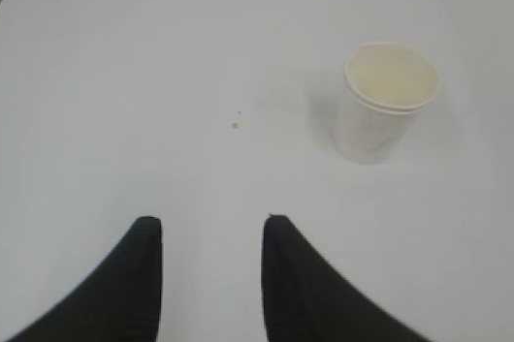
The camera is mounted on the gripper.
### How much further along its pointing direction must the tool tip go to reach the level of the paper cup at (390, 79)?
0.303 m

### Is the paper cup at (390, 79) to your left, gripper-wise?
nope

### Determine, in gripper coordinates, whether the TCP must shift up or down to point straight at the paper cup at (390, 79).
down

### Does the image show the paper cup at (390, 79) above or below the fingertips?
above

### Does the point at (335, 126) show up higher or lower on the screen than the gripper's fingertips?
higher

